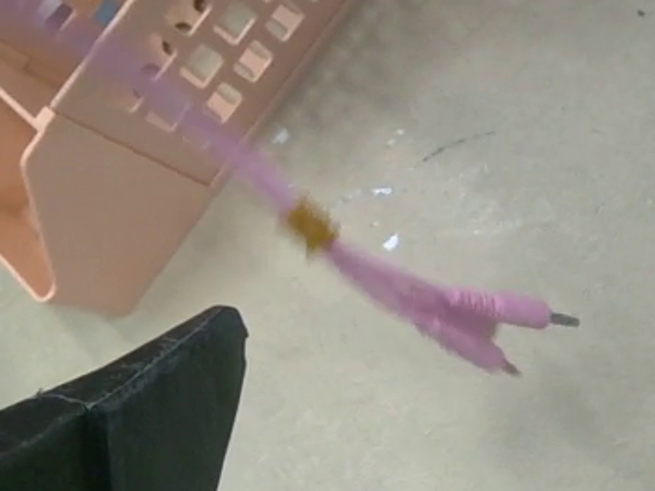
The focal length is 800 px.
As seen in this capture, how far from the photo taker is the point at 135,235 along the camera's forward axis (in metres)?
0.337

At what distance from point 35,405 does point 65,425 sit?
1.1cm

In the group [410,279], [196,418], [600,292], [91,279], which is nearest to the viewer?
[196,418]

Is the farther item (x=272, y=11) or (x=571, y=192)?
(x=272, y=11)

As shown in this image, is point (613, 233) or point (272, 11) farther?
point (272, 11)

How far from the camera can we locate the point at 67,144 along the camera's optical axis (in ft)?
0.949

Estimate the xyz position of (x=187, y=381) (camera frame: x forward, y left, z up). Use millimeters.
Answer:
(127, 20, -20)

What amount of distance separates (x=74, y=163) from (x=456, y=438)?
0.534ft

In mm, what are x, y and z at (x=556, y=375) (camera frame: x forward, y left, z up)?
(270, -80, -46)

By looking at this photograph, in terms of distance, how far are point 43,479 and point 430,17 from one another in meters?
0.274

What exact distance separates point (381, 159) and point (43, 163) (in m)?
0.119

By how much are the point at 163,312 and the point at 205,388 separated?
226mm

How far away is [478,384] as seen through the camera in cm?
28.3

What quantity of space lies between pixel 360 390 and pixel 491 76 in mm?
131

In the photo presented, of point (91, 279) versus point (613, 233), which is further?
point (91, 279)

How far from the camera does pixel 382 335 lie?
305mm

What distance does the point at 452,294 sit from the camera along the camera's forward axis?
0.898ft

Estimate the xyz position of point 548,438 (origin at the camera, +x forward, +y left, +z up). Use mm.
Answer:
(267, -76, -66)

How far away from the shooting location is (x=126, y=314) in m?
0.364

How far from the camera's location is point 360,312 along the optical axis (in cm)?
31.2

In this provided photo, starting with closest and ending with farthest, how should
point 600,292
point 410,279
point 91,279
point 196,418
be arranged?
point 196,418, point 600,292, point 410,279, point 91,279

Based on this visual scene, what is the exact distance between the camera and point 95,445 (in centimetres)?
10.0

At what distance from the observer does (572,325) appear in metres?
0.271
